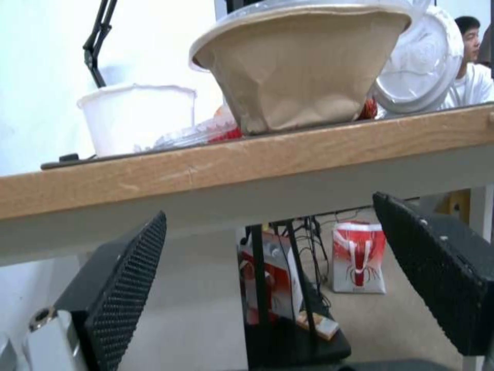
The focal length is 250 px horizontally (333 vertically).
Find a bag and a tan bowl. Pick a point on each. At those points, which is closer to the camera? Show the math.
Bag: at (359, 242), depth ≈ 145.8 cm
Tan bowl: at (297, 67), depth ≈ 19.8 cm
Depths: 19.8 < 145.8
Answer: tan bowl
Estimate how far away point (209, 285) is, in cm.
87.2
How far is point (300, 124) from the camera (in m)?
0.220
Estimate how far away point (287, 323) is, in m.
1.196
